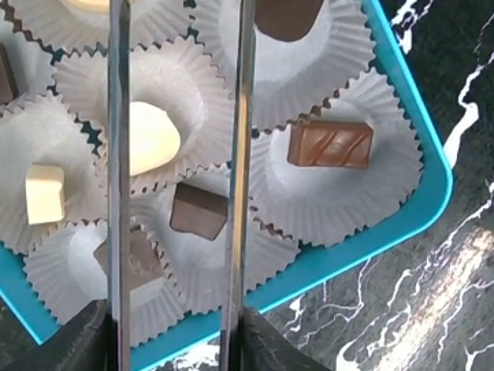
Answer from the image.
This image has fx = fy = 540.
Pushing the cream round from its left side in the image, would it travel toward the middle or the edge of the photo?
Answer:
The middle.
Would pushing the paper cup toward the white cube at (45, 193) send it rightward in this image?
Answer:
No.
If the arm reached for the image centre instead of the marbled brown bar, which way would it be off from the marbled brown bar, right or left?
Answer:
Left.
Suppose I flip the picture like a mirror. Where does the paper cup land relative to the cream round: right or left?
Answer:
Left.
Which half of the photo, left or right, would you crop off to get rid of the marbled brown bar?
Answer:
Right.
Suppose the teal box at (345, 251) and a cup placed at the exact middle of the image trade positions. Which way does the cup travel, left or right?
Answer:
Right.
